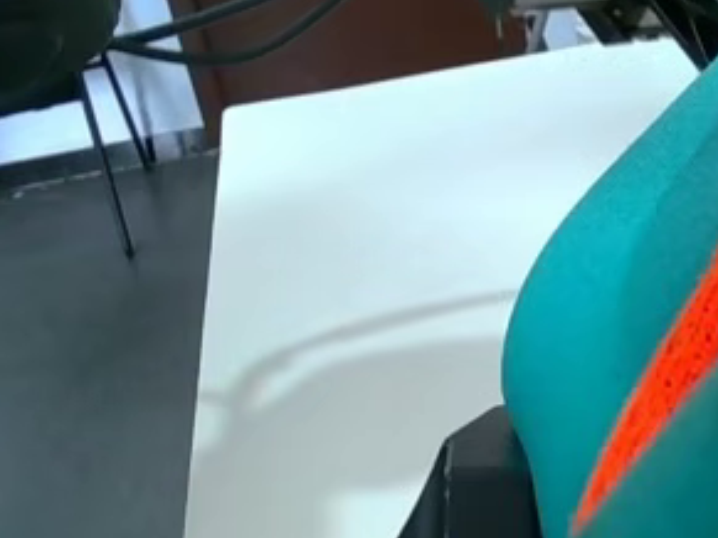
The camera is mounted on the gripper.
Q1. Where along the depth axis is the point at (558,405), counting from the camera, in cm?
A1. 8

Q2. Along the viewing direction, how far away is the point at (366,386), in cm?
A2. 42

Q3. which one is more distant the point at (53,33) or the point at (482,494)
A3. point at (53,33)

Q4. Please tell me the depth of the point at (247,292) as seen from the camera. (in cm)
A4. 50

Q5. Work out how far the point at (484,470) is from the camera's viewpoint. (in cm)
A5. 7

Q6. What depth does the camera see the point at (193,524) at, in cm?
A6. 37

